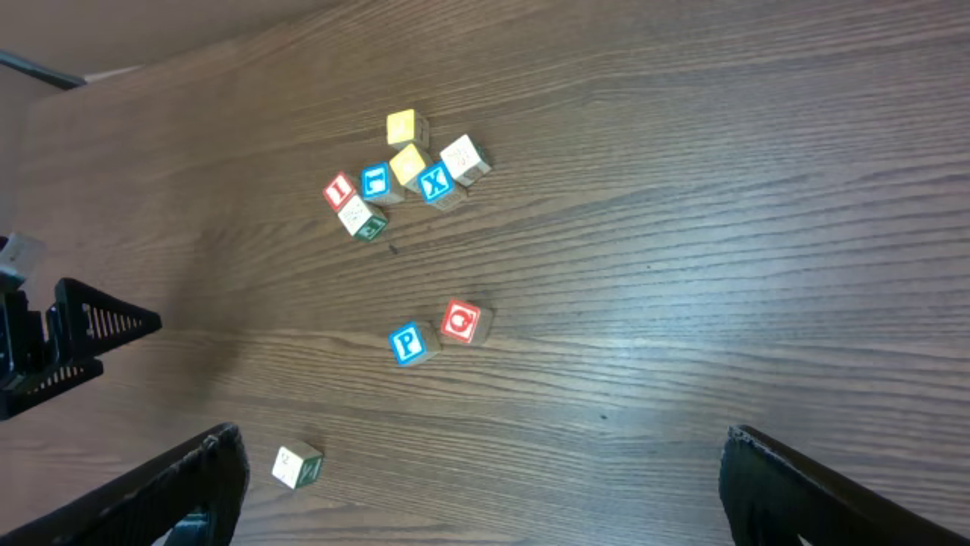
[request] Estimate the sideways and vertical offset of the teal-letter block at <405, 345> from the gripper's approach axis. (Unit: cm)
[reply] left 6.8 centimetres; down 16.6 centimetres
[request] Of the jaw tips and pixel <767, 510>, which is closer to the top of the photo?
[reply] the jaw tips
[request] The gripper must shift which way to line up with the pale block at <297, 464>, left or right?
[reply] left
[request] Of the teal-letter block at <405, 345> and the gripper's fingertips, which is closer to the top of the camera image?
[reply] the teal-letter block at <405, 345>
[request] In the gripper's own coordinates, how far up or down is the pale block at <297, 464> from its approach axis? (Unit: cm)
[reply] down 28.8 centimetres
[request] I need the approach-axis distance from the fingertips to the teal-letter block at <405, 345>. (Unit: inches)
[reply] 11.5 inches
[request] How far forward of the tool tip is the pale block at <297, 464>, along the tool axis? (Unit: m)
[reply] 0.272 metres
